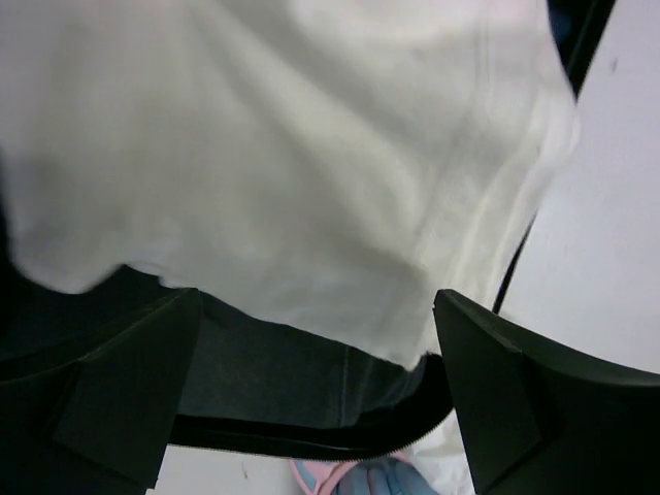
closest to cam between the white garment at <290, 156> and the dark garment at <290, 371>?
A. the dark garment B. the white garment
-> B
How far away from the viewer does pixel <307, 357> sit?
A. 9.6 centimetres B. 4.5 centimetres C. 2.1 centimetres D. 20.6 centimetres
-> D
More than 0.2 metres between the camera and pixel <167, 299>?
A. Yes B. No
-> B
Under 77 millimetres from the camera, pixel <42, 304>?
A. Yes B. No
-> B
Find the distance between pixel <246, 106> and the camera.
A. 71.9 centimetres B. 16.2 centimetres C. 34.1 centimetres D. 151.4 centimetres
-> B
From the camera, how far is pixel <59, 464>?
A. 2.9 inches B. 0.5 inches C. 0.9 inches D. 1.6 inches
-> A
